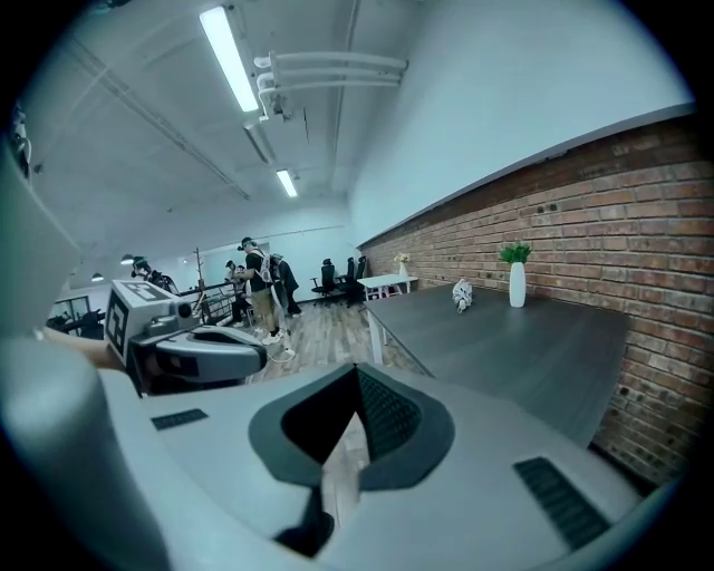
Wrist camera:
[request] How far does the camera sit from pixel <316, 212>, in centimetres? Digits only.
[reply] 466.5
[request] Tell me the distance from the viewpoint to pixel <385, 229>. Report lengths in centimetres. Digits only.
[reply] 238.8
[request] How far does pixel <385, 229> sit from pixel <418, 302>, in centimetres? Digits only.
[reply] 165.9
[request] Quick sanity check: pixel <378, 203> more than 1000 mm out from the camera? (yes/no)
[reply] Yes
